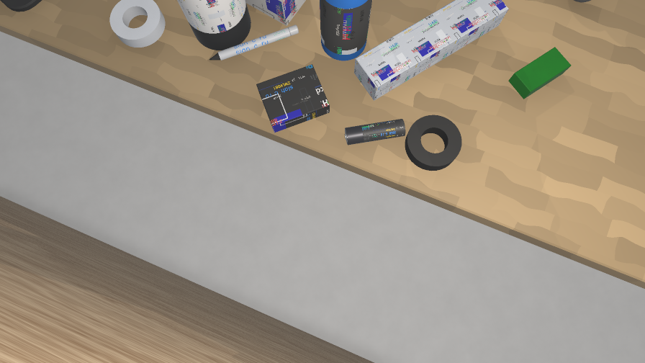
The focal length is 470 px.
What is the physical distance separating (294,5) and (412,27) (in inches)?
5.99

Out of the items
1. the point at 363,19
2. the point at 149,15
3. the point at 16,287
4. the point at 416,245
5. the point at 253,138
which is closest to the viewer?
the point at 16,287

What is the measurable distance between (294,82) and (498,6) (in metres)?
0.266

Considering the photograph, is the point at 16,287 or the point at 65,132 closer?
the point at 16,287

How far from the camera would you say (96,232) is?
130.5cm

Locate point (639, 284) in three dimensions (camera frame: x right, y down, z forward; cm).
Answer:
(36.6, 11.8, 54.8)

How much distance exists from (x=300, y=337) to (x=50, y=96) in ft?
3.390

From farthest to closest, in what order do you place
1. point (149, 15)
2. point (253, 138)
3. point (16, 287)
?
point (253, 138)
point (149, 15)
point (16, 287)

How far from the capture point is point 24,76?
4.682 ft

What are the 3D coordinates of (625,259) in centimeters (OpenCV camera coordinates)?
(34.4, 8.9, 53.8)

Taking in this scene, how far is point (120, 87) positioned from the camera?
55.64 inches

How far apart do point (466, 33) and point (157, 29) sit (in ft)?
1.263

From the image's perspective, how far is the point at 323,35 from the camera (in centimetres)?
57.6

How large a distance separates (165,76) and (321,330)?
0.839 m

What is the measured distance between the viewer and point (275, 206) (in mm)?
1316

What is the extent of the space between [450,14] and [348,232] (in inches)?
31.47

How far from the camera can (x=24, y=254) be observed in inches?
22.37

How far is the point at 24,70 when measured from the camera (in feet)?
4.697

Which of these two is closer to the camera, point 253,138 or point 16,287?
point 16,287

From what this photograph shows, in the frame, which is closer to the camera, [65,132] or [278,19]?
[278,19]

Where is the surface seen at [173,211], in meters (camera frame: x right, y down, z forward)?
(-0.412, 0.083, 1.316)

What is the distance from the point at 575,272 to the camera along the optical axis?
1.258 meters

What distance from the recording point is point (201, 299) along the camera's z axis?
0.934 metres
